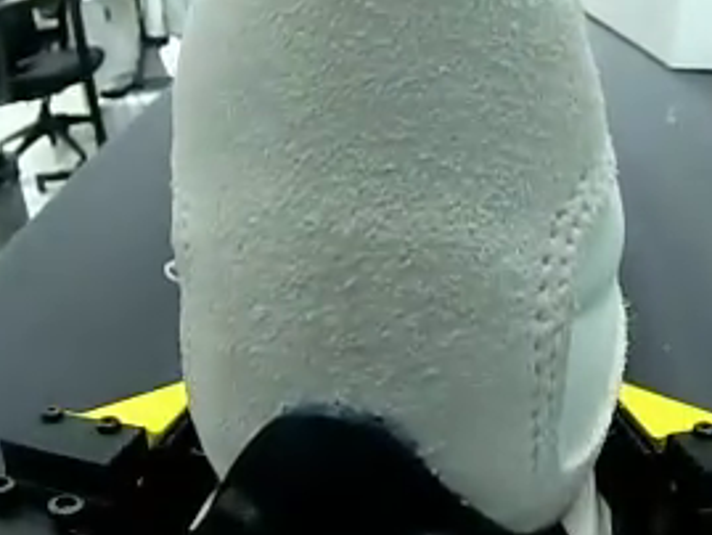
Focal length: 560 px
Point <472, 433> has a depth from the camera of 6.9 cm.
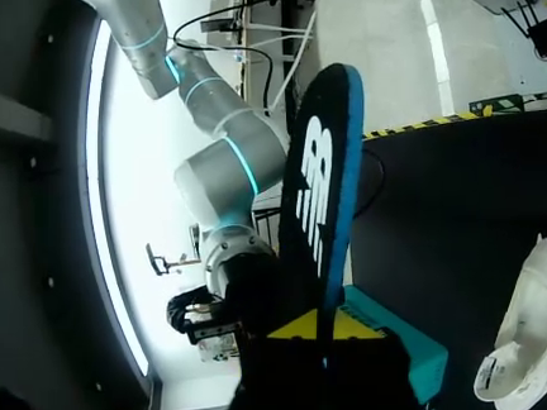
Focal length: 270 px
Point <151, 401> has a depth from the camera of 241.0 cm.
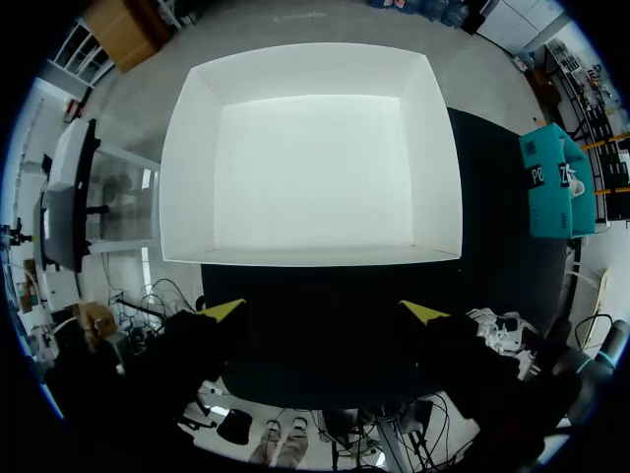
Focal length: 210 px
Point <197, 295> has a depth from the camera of 115.9 cm.
